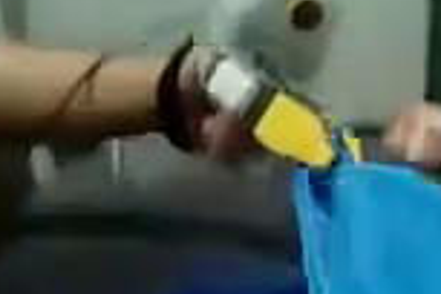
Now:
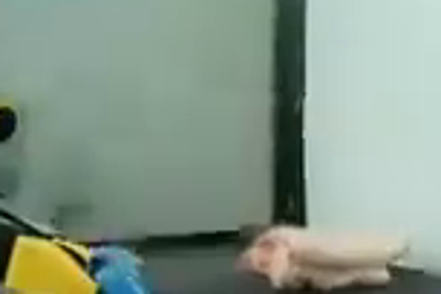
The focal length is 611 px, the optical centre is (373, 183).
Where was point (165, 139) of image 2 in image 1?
hidden
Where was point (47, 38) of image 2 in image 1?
out of view
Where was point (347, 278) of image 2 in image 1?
out of view
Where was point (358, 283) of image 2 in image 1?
out of view
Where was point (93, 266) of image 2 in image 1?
moved
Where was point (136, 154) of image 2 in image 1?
hidden
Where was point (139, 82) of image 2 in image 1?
out of view
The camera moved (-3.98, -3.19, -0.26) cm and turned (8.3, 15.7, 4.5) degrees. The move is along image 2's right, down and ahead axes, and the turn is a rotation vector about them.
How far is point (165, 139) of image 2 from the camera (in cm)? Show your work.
Same point in image 1: hidden, so can't triangulate
Estimated depth ≈ 104.4 cm
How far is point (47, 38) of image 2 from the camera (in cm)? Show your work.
Same point in image 1: out of view, so can't triangulate
Estimated depth ≈ 89.5 cm
